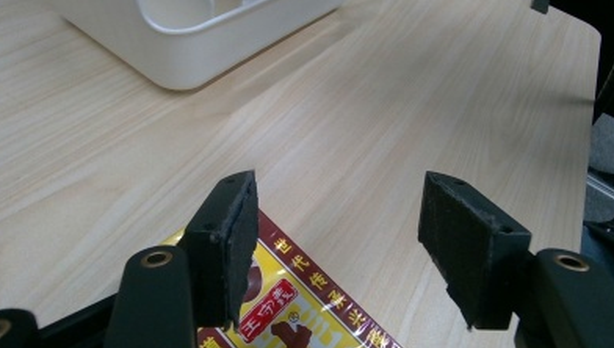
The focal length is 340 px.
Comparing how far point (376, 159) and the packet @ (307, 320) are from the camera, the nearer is the packet @ (307, 320).
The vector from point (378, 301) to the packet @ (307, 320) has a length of 52 mm.
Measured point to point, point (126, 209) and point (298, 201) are 91 mm apart.
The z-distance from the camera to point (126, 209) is 173 mm.
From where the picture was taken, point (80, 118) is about 199 mm away.
